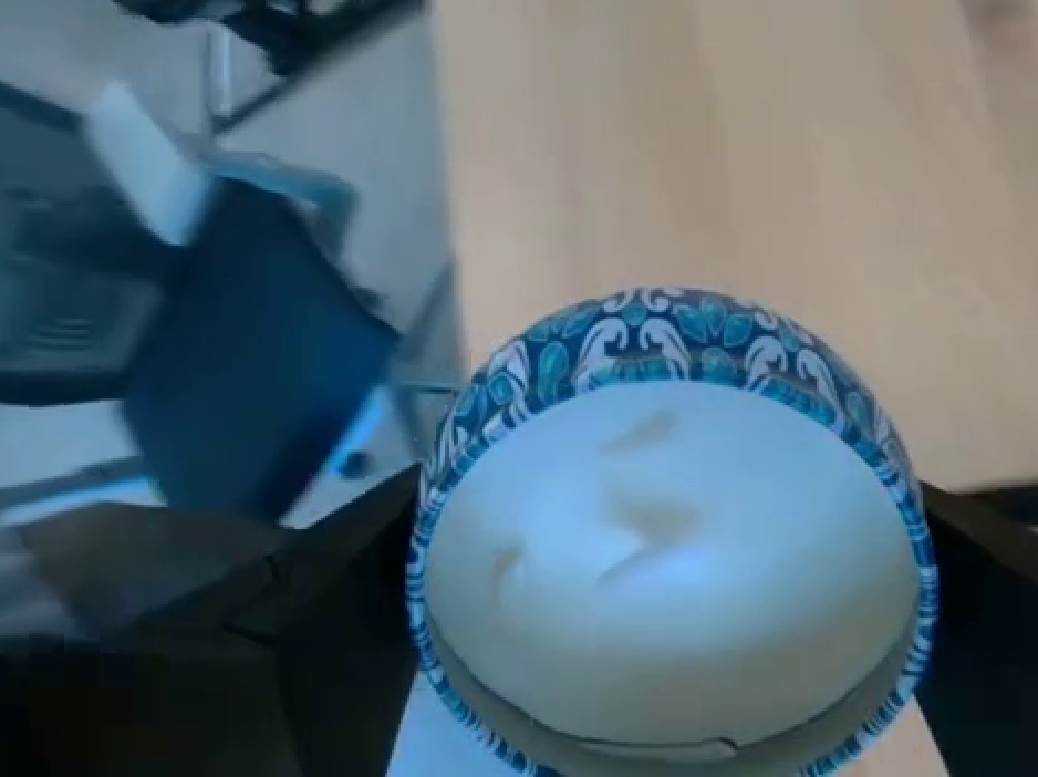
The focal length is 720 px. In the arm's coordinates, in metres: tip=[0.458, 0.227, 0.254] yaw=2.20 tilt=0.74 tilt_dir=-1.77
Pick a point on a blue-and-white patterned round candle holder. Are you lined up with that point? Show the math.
Blue-and-white patterned round candle holder: pixel (676, 596)
Going straight down, the gripper lands at: (661, 498)
Gap right in the picture ~ 0.012 m
Gap up in the picture ~ -0.011 m
Picture right, in the arm's axes = (cos(yaw), sin(yaw)) = (cos(2.20), sin(2.20)) = (-0.589, 0.808)
Picture up, in the arm's axes = (-sin(yaw), cos(yaw)) = (-0.808, -0.589)
Move = gap right * picture right + gap up * picture up = 0.012 * (-0.589, 0.808) + (-0.011) * (-0.808, -0.589) = (0.002, 0.016) m
Goal = tip + move = (0.458, 0.227) + (0.002, 0.016) = (0.460, 0.243) m
Distance to move = sqrt(0.002**2 + 0.016**2) = 0.016 m
Lined up (within 0.02 m)? 0.016 < 0.02, so yes
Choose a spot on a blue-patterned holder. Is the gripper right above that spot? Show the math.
Blue-patterned holder: pixel (656, 333)
Going straight down, the gripper lands at: (661, 498)
Gap right in the picture ~ 0.017 m
Gap up in the picture ~ 0.017 m
Picture right, in the arm's axes = (cos(yaw), sin(yaw)) = (cos(2.20), sin(2.20)) = (-0.589, 0.808)
Picture up, in the arm's axes = (-sin(yaw), cos(yaw)) = (-0.808, -0.589)
Move = gap right * picture right + gap up * picture up = 0.017 * (-0.589, 0.808) + 0.017 * (-0.808, -0.589) = (-0.024, 0.004) m
Goal = tip + move = (0.458, 0.227) + (-0.024, 0.004) = (0.434, 0.231) m
Distance to move = sqrt((-0.024)**2 + 0.004**2) = 0.024 m
Lined up (within 0.02 m)? 0.024 >= 0.02, so no
